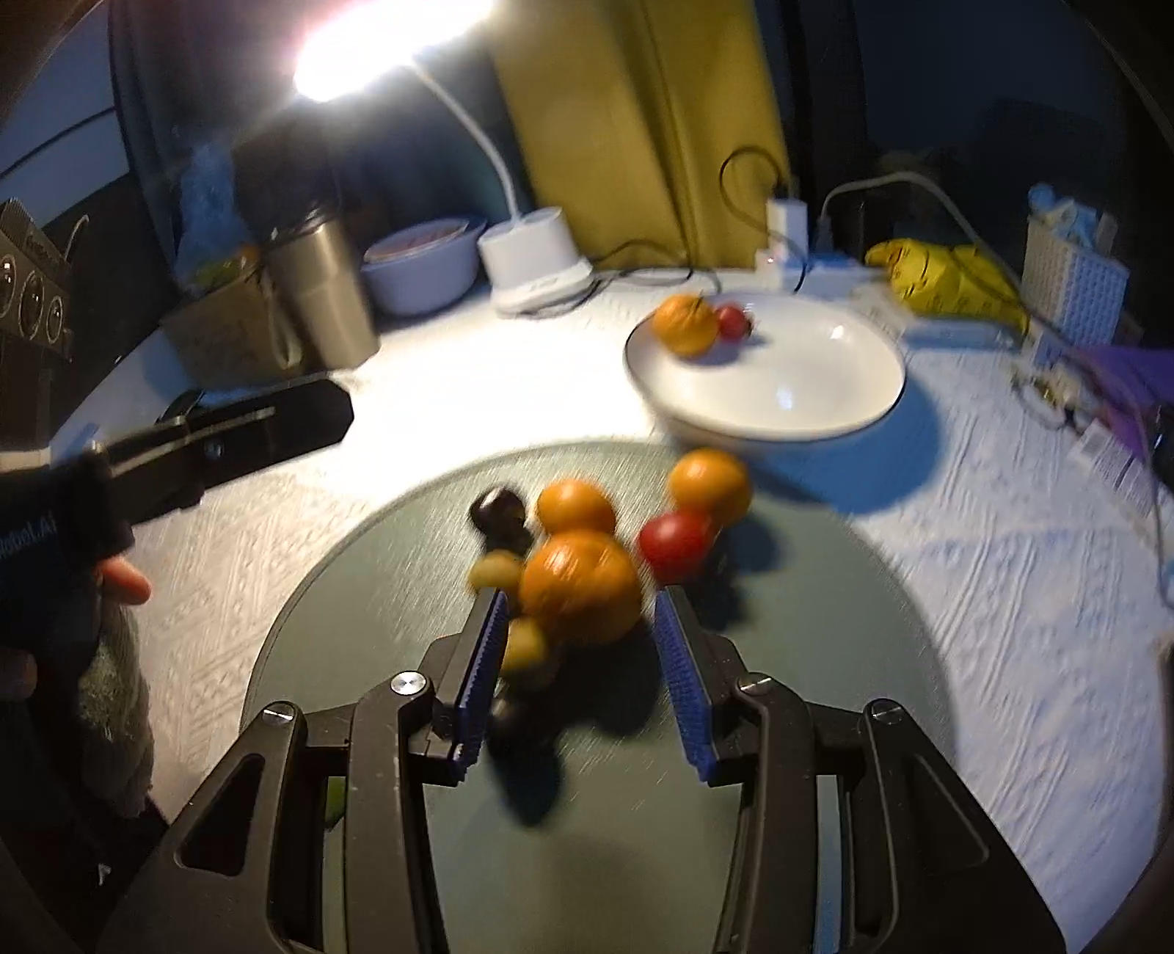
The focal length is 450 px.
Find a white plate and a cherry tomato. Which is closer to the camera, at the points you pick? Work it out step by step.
White plate: at (817, 372), depth ≈ 26.3 cm
Cherry tomato: at (674, 541), depth ≈ 16.8 cm
Compare the depths: 16.8 < 26.3
Closer to the camera: cherry tomato
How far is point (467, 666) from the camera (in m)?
0.083
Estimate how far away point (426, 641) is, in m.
0.184
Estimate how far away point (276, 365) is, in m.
0.385
